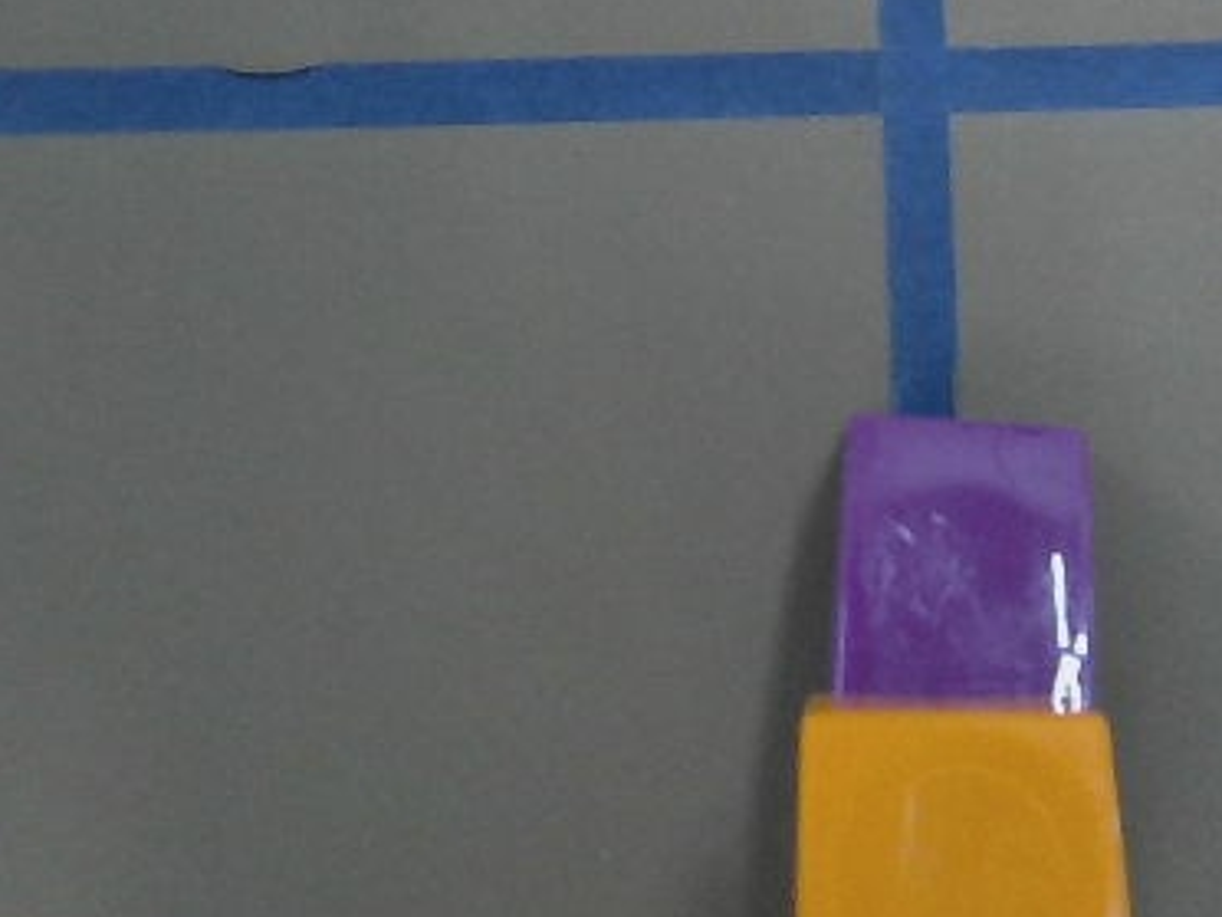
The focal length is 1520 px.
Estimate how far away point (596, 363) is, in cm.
21.5
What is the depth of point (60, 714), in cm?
20.6
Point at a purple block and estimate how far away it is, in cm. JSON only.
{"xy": [964, 557], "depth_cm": 18.0}
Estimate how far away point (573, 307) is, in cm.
21.6
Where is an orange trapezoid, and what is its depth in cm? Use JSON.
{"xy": [964, 856], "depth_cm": 14.8}
